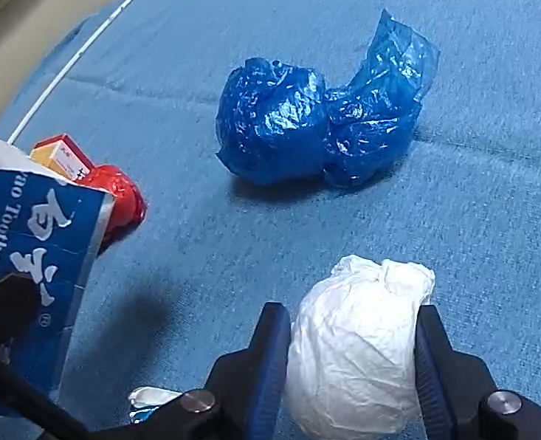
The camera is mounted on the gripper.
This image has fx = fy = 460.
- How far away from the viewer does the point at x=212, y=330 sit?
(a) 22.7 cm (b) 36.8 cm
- (a)
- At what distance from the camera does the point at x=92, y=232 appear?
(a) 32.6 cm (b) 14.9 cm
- (b)
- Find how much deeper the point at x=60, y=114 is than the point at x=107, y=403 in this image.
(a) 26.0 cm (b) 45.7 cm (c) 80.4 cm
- (a)
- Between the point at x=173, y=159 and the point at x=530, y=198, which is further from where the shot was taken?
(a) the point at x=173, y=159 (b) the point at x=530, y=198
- (a)
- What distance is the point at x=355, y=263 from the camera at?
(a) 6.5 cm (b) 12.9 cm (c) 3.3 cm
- (b)
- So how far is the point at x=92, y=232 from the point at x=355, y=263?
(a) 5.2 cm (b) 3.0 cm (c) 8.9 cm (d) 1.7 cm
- (c)
